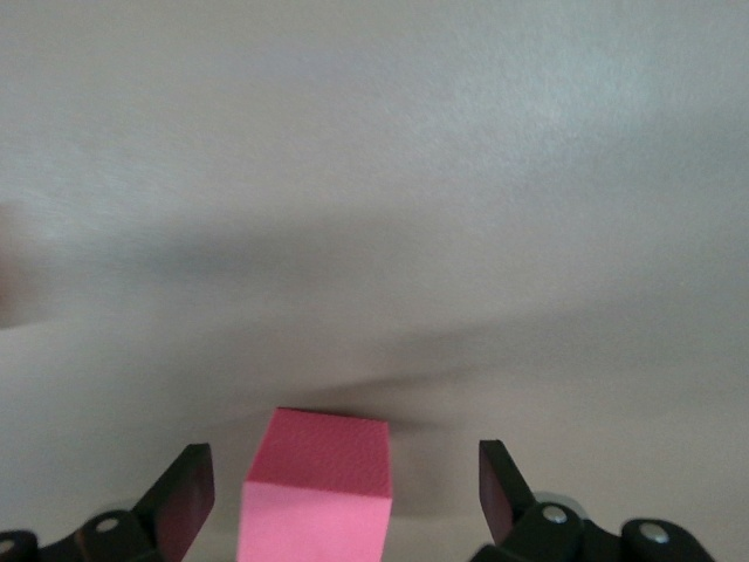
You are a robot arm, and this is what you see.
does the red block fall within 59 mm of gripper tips Yes
